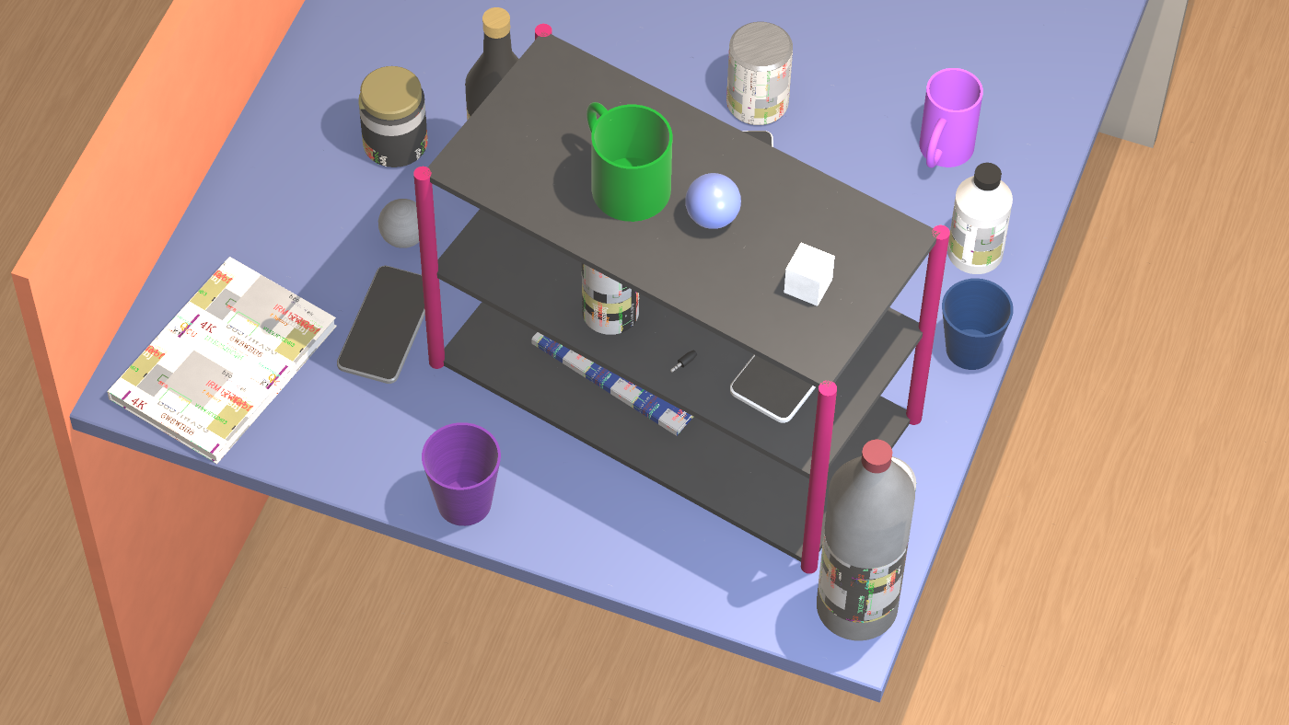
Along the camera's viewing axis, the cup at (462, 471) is 3.6 m out.
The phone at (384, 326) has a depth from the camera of 3.7 m.
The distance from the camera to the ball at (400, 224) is 3.7 m.
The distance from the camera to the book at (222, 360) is 3.7 m.
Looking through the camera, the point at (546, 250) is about 3.6 m away.
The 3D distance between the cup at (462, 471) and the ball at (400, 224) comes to 0.3 m.
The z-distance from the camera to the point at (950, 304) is 3.7 m.
